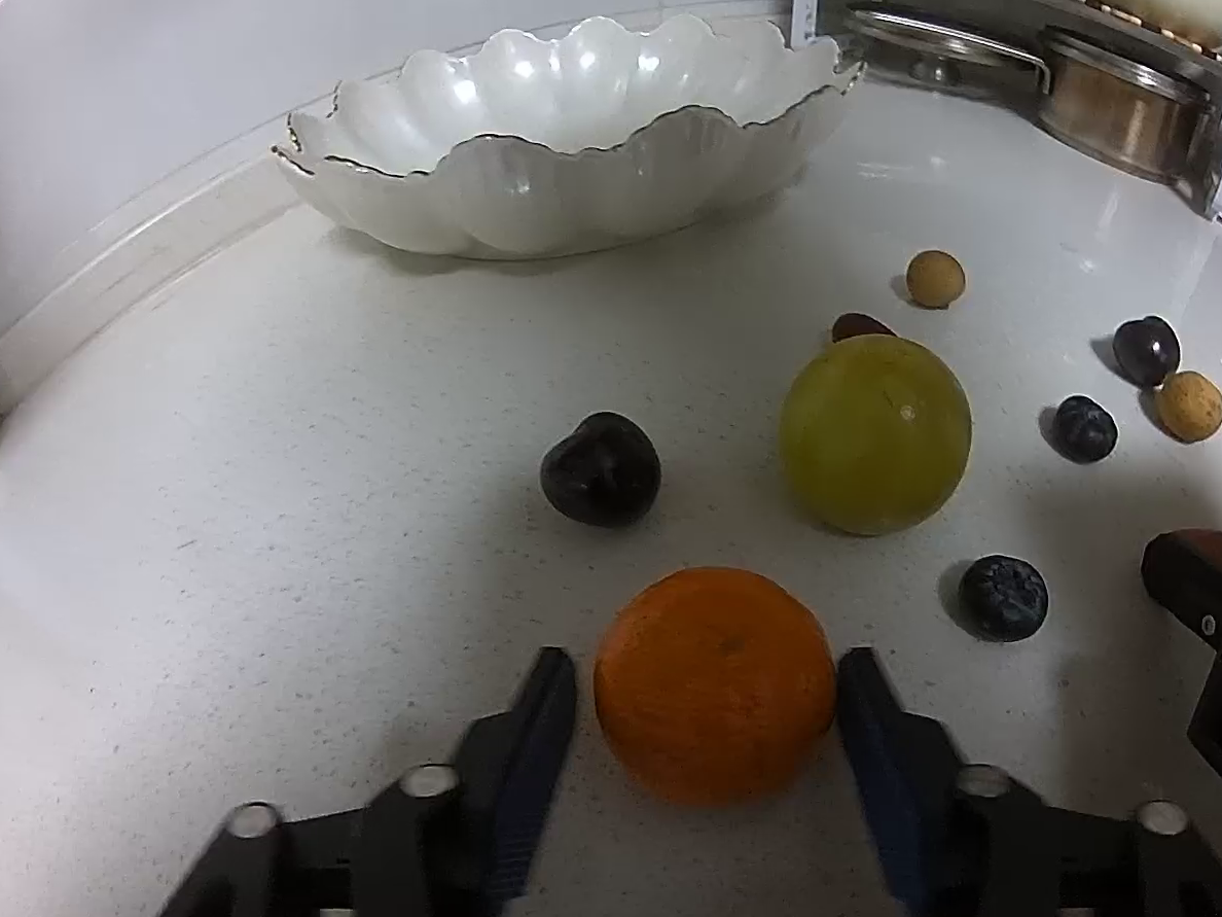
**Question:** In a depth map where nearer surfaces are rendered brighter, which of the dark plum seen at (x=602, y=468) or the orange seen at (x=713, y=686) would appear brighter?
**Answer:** The orange

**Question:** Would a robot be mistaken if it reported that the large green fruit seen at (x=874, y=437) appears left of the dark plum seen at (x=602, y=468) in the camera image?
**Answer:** Yes

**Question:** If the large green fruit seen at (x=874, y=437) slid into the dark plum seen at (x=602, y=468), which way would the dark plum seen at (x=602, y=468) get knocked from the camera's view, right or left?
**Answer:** Left

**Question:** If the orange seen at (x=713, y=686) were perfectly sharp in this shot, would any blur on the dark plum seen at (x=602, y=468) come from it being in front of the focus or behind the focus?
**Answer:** Behind the focus

